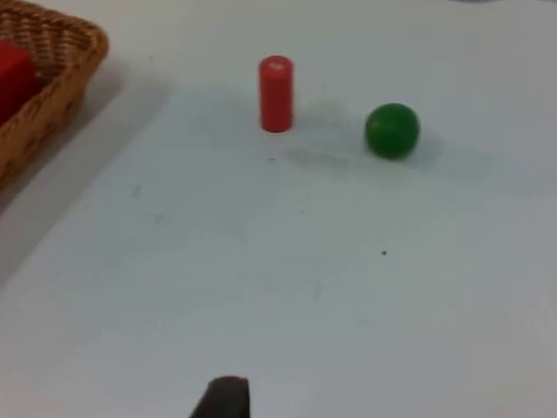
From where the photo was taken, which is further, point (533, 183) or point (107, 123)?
point (107, 123)

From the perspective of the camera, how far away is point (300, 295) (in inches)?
18.47

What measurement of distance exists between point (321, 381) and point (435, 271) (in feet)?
0.397

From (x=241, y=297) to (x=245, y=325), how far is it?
23mm

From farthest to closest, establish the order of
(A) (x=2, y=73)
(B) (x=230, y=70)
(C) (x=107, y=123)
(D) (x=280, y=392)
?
(B) (x=230, y=70), (C) (x=107, y=123), (A) (x=2, y=73), (D) (x=280, y=392)

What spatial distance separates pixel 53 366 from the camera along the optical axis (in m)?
0.435

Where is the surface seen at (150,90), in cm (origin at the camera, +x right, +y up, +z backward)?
(-11.7, 10.9, -62.9)

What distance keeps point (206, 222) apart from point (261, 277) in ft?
0.225

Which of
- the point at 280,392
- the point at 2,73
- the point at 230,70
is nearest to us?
the point at 280,392

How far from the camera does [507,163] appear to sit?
1.822 ft

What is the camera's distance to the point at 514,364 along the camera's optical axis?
430 mm

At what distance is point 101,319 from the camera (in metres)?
0.459

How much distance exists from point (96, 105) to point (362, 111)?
9.41 inches

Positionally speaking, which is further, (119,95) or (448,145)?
(119,95)

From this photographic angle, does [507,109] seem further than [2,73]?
Yes

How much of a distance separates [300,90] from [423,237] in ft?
0.652

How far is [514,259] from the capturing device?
1.601 feet

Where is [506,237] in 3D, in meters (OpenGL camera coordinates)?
(0.168, -0.021, -0.502)

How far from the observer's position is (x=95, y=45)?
1.871 ft

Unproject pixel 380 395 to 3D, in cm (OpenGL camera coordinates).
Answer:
(6.3, -11.6, -41.6)

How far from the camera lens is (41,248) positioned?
0.503m

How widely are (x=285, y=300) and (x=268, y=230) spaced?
0.066 meters

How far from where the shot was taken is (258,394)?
0.418m
